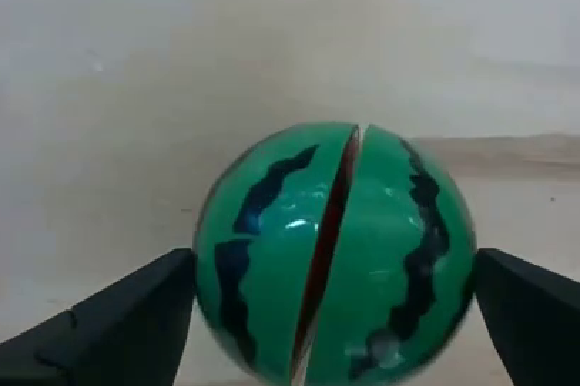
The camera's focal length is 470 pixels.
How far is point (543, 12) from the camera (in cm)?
13.3
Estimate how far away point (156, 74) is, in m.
0.124
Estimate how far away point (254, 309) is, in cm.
8.6
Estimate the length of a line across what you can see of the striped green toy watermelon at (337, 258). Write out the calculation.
Physical size ≈ 5.7 cm
Endpoints: (195, 292), (471, 226)
Size in the image = √((471 - 195)² + (292 - 226)²) = 284 px
